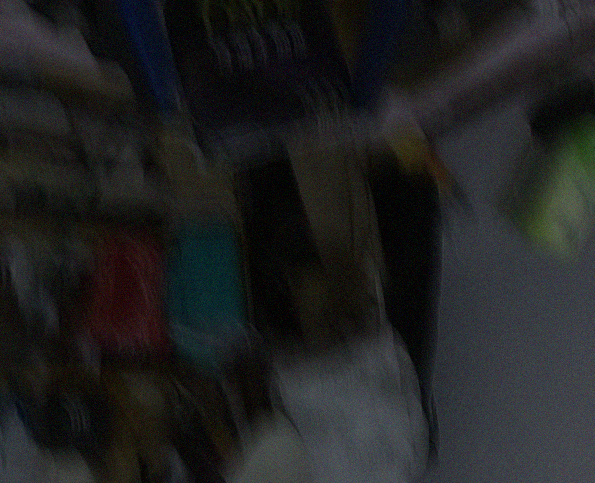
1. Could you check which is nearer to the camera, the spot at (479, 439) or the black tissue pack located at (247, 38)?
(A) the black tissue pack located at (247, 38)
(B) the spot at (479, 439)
(A)
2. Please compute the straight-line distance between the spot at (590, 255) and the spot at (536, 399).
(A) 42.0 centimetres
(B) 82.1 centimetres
(A)
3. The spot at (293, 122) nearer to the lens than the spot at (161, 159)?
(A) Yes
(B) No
(A)
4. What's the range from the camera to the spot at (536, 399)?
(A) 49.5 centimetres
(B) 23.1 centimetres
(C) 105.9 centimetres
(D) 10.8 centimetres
(C)
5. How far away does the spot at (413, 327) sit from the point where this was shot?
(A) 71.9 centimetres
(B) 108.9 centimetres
(B)
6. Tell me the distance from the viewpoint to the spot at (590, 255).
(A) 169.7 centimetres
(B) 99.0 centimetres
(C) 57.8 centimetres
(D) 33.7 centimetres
(B)
